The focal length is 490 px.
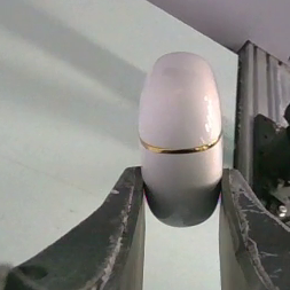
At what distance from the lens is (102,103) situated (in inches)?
24.42

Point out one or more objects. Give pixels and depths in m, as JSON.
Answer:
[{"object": "charging case", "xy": [180, 129], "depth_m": 0.125}]

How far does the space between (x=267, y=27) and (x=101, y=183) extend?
1.715 ft

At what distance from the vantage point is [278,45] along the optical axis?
91.9 centimetres

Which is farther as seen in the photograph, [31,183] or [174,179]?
[31,183]

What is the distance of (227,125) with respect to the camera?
0.722 meters

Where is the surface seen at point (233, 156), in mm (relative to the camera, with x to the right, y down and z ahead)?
(124, 16, 684)

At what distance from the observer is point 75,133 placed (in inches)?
22.34

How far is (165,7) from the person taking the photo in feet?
2.957

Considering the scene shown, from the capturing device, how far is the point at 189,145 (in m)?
0.126

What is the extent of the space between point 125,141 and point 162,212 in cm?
46.1

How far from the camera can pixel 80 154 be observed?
0.552 m

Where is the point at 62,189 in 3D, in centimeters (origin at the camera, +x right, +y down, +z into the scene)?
(-8.2, 4.4, 51.1)

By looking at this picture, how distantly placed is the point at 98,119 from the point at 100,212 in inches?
19.36

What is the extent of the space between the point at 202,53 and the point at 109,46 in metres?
0.189

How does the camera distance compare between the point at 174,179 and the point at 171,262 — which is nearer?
the point at 174,179

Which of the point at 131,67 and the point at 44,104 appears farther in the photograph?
the point at 131,67

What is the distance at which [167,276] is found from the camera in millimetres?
505
